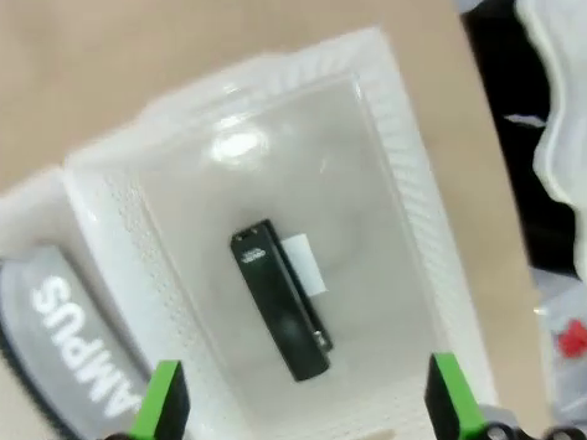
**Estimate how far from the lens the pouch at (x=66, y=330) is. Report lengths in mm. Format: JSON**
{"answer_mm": 317}

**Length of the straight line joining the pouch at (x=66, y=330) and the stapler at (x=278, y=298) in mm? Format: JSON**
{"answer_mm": 172}

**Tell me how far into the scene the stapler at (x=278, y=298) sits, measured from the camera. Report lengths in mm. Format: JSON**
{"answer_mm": 313}

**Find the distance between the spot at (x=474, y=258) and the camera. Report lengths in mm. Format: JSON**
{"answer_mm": 341}

